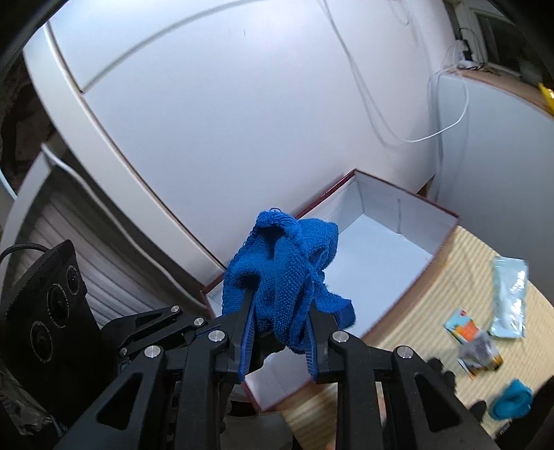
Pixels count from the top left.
Depth estimate for the spot seen at 225,121, please. Use centimetres. 21.3
Is the surface at 222,209 nearer the camera than the surface at 350,278 is? yes
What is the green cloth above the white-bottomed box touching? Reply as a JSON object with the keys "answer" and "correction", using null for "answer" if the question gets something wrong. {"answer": null, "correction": "The cloth above the box is blue, not green."}
depth from camera for the striped cream tablecloth seen at 433,305
Use centimetres. 22.8
Which of the surface at 162,79 or the surface at 252,166 is the shorter distance from the camera? surface at 162,79
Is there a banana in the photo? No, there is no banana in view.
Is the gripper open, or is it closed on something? Closed on a blue cloth
